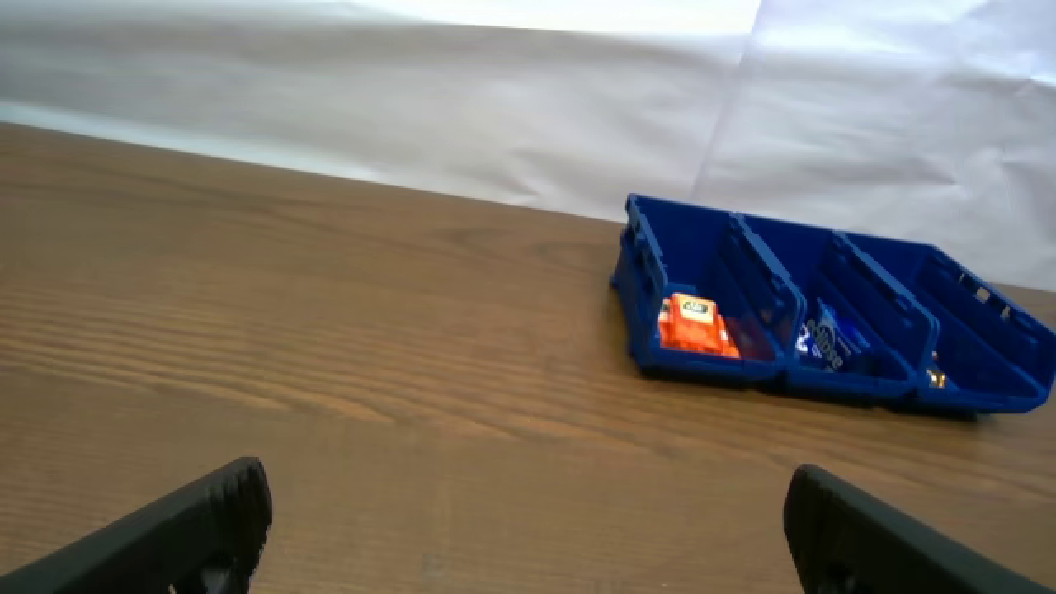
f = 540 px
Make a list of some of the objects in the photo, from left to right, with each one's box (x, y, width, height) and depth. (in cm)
1. blue plastic bin: [612, 195, 190, 189], 48.7 cm
2. orange snack package: [668, 294, 55, 61], 40.3 cm
3. blue plastic bin: [744, 214, 195, 187], 47.9 cm
4. dark blue snack package: [795, 299, 79, 76], 41.0 cm
5. blue plastic bin: [848, 234, 208, 178], 41.0 cm

